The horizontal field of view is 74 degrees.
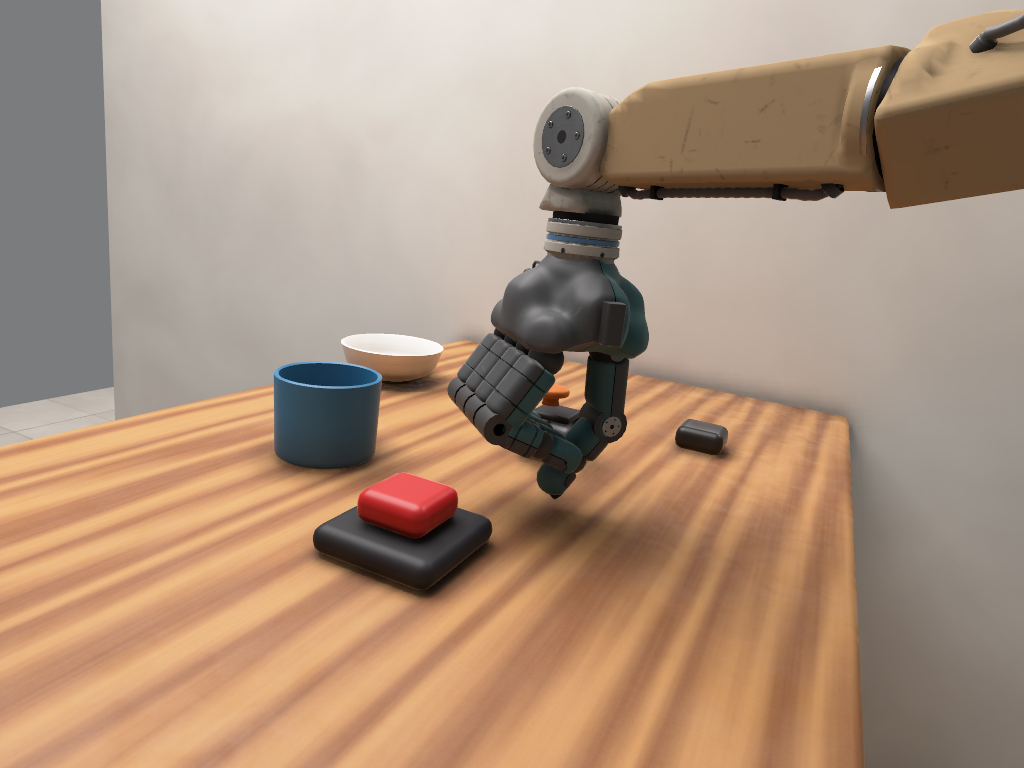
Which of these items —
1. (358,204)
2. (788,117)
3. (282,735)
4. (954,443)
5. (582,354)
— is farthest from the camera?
(358,204)

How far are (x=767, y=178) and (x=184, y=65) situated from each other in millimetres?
1551

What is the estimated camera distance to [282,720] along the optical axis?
1.064 feet

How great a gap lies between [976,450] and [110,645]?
1.090 m

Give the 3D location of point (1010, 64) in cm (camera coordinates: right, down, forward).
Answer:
(22.2, -14.2, 30.1)

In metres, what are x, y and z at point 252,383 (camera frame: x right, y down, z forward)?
(-0.614, -0.001, 1.596)

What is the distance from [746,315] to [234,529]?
2.821ft

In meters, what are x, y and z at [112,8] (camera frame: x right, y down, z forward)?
(-0.937, -0.881, 1.582)

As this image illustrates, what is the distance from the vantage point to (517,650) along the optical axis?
1.300 ft

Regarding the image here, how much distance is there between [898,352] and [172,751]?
1036mm

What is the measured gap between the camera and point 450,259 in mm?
1308

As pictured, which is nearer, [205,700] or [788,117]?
[205,700]

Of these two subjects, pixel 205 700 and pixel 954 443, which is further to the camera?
pixel 954 443

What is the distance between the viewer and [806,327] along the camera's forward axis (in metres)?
1.055

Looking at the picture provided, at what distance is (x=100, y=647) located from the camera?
36.0 cm

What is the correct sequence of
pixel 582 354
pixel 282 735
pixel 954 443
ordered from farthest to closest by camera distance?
pixel 582 354 → pixel 954 443 → pixel 282 735

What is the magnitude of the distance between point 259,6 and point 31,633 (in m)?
1.409

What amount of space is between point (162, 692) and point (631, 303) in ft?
1.317

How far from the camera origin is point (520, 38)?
1.173m

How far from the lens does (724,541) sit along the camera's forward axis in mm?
570

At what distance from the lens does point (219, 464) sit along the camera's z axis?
0.610 metres

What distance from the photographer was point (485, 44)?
120.2 centimetres

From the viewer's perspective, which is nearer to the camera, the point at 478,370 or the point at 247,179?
the point at 478,370
